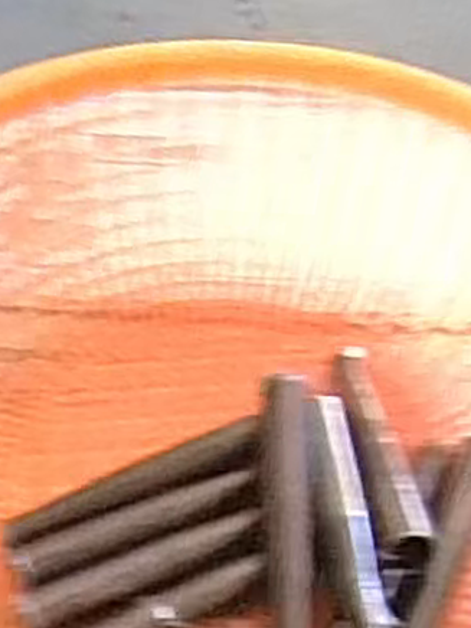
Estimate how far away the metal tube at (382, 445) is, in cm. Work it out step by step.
Opposite edges: (355, 347), (417, 567)
True size ≈ 11.4 cm
Apparent size = √((417 - 355)² + (567 - 347)²) = 229 px
Focal length ≈ 1090 px
Depth = focal length · true size / apparent size = 1090 · 11.4 / 229 = 54.3 cm
